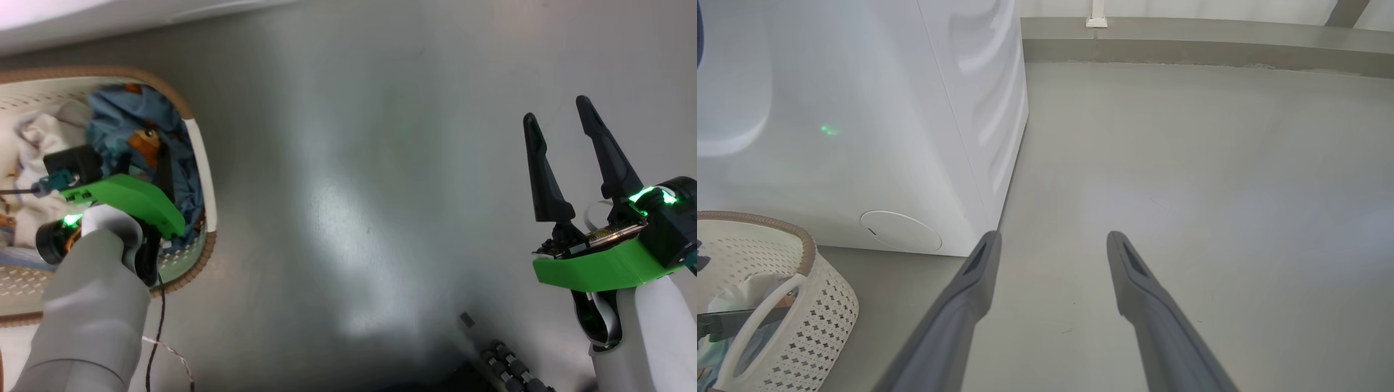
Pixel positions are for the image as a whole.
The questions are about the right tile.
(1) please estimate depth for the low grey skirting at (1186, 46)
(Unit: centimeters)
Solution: about 80.7 cm
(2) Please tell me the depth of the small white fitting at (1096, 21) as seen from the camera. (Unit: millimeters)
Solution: about 854 mm
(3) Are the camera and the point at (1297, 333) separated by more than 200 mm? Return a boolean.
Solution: true
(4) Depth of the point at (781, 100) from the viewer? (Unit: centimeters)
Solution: about 21.5 cm
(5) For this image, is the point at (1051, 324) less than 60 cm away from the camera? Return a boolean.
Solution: true
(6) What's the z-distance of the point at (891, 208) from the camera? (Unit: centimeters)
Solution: about 32.0 cm
